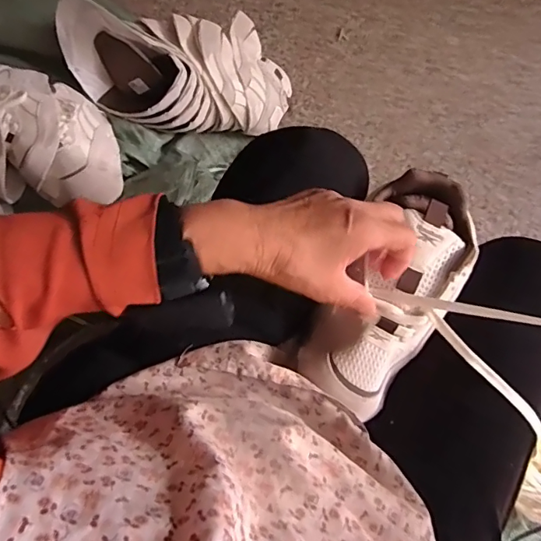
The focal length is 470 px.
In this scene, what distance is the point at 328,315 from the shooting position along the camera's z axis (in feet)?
1.37

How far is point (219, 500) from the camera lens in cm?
23.9

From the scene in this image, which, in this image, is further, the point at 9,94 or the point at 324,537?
the point at 9,94

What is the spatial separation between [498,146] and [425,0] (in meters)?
0.36

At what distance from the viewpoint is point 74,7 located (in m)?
0.65

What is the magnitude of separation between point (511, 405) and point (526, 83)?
795 mm

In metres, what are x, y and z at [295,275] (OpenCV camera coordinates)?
(0.016, 0.002, 0.323)

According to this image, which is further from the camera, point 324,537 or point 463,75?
point 463,75

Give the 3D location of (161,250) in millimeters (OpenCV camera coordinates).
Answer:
(-67, -13, 287)

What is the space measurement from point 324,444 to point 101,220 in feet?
0.68

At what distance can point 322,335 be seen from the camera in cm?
41.5

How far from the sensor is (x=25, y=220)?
0.890 ft

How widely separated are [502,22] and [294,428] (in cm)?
100.9

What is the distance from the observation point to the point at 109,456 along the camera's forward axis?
260mm

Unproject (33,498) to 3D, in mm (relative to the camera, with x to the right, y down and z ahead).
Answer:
(-102, 97, 212)

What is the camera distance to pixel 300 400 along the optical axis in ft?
1.26

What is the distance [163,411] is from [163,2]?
0.94 meters

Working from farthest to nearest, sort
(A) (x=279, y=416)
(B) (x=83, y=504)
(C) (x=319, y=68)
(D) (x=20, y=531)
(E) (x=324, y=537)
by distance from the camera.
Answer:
(C) (x=319, y=68) → (A) (x=279, y=416) → (E) (x=324, y=537) → (B) (x=83, y=504) → (D) (x=20, y=531)

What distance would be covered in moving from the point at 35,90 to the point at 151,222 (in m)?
0.49

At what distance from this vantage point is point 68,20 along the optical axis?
65.3 cm

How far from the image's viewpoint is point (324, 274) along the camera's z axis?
326mm

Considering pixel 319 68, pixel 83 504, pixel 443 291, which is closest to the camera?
pixel 83 504

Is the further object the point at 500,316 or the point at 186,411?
the point at 500,316
